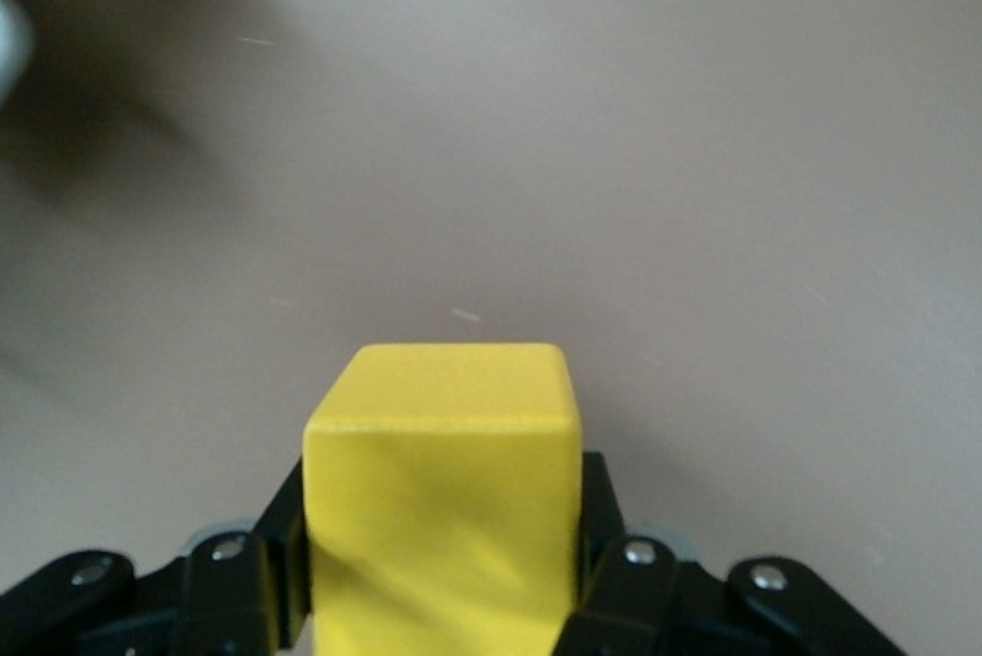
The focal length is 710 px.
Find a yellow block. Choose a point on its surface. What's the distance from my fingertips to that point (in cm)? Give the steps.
Where the fingertips would meet: at (458, 490), depth ≈ 16.4 cm
Yellow block: at (440, 448), depth ≈ 13.1 cm
Forward = object depth − fingertip depth = 13.1 − 16.4 = -3.3 cm
Right of the fingertips ≈ -0.1 cm
Down from the fingertips ≈ -2.0 cm
Straight-line distance = √(forward² + right² + down²) = √((-3.3)² + (-0.1)² + (-2.0)²) = 3.9 cm
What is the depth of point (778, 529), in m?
0.406
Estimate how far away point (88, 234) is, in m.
0.407
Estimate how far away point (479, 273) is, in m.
0.399
